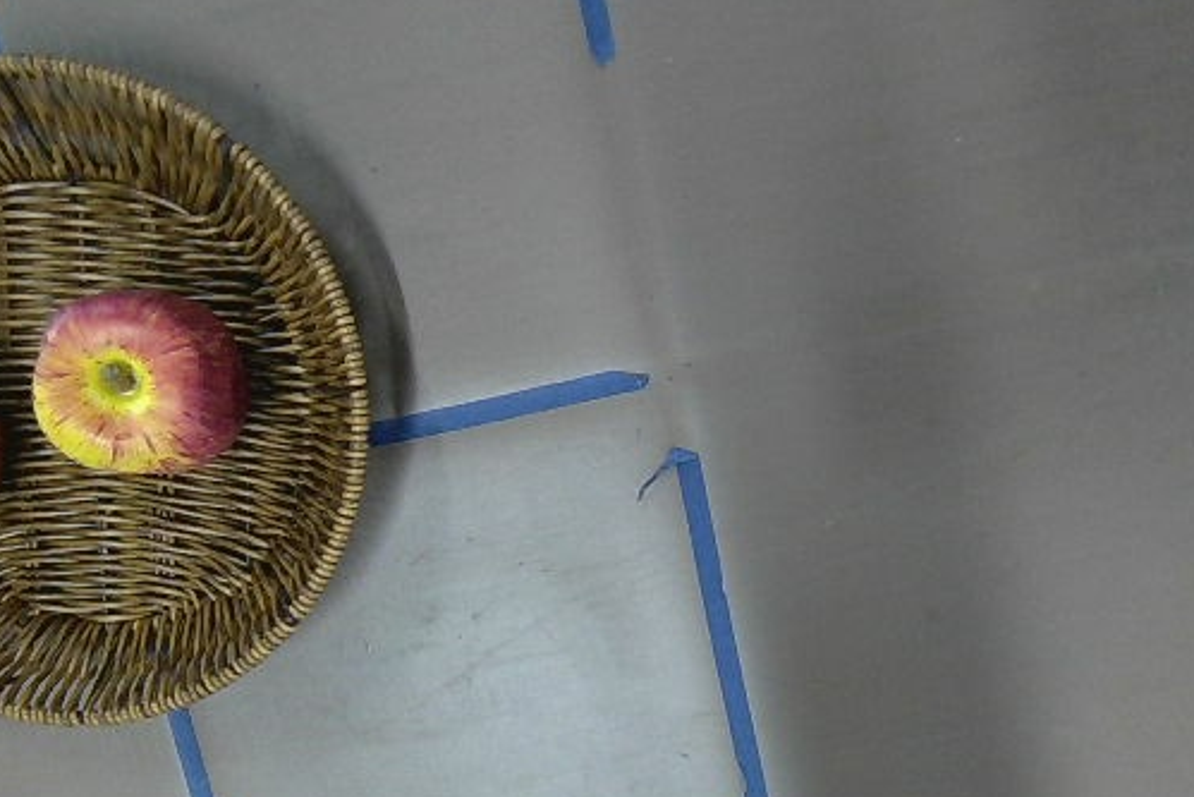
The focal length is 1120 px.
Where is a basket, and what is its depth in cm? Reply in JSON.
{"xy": [101, 597], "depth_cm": 45.4}
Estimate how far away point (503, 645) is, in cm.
46.3
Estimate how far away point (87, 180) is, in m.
0.42
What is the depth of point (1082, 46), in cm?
41.1
